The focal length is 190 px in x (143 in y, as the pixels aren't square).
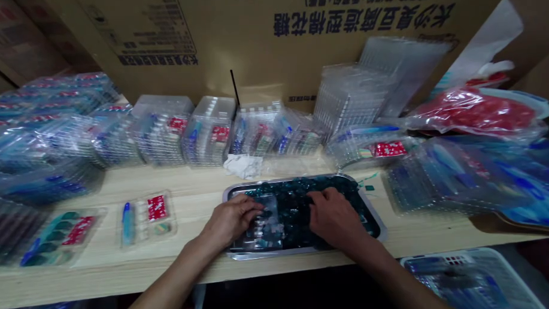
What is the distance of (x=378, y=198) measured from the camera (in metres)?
0.423

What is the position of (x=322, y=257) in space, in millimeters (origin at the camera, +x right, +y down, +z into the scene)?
(84, 239, 319)

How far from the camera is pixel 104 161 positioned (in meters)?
0.509

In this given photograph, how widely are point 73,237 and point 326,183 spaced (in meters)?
0.563

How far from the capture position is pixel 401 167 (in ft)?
1.360

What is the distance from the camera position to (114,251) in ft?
1.125

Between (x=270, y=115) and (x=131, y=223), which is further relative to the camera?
(x=270, y=115)

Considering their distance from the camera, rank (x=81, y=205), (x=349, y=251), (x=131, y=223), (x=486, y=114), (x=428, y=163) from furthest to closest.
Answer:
1. (x=486, y=114)
2. (x=81, y=205)
3. (x=131, y=223)
4. (x=428, y=163)
5. (x=349, y=251)

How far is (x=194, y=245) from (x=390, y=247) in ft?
1.088

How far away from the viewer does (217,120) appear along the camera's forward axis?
1.778 feet

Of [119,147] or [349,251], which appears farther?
[119,147]

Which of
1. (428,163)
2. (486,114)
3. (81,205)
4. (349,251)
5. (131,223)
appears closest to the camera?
(349,251)

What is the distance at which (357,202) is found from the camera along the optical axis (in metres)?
0.403

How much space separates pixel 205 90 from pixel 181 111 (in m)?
0.152

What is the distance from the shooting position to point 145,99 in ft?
1.926

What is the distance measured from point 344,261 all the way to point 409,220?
0.581 feet

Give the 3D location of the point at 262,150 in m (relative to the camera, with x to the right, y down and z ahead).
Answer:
(-0.032, -0.013, 0.503)

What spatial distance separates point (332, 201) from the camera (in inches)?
12.47

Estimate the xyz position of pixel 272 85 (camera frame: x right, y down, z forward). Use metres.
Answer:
(-0.009, -0.281, 0.621)

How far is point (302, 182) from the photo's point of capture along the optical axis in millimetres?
448

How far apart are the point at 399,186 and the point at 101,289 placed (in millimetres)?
612

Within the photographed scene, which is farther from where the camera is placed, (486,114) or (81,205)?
(486,114)

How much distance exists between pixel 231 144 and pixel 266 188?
16.7 cm
